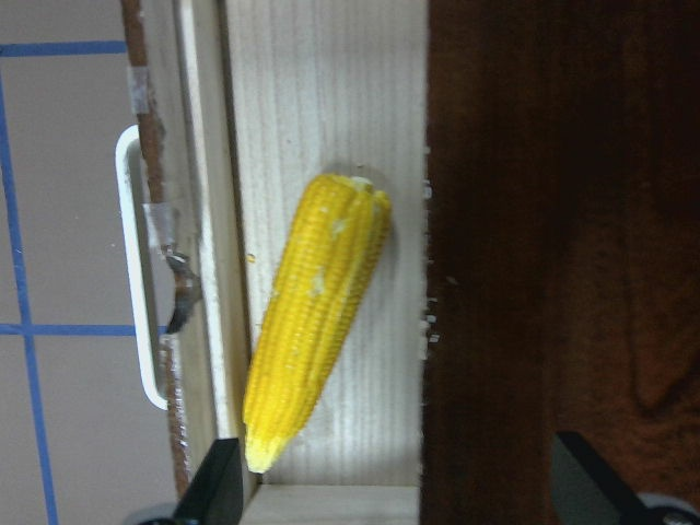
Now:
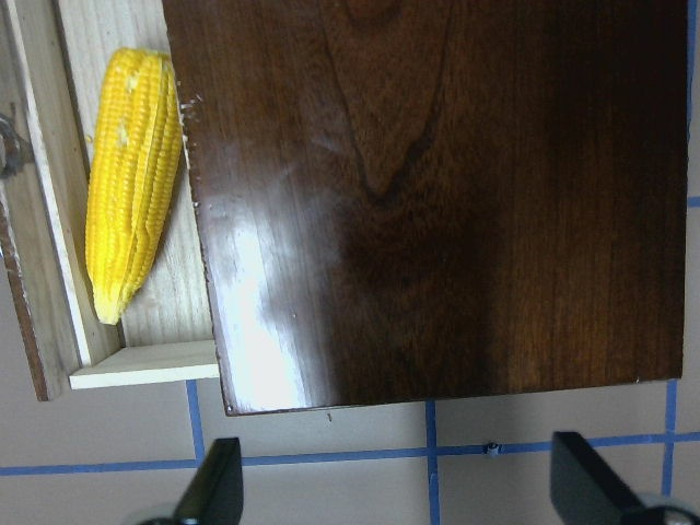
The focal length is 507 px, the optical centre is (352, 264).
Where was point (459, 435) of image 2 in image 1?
out of view
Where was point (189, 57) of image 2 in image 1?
[449, 233]
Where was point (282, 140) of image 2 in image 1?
[545, 336]
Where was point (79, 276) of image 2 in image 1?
[233, 421]
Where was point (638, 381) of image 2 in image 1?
out of view
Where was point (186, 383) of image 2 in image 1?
hidden
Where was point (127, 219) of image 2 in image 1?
[305, 373]
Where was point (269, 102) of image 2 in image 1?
[537, 292]
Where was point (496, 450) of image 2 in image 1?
out of view
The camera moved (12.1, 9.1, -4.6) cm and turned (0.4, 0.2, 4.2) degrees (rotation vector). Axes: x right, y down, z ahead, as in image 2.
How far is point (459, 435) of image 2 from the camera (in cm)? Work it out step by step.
In image 1: out of view, so can't triangulate
Depth by eye: about 52.6 cm
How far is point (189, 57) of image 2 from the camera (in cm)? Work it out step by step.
In image 1: (449, 233)
Lens distortion: small
With the camera's turn undone = (449, 233) rotated by (-0.4, -0.2, -4.2) degrees = (445, 230)
Disparity in x = 445 - 189 = 256 px
Pixels from centre = 445 - 352 = 93 px
Depth = (focal length * move right - pixels from centre * move ahead) / disparity = (507 * 12.1 - 93 * (-4.6)) / 256 = (6134.7 - (-427.8)) / 256 = 6562.5 / 256 = 25.6 cm
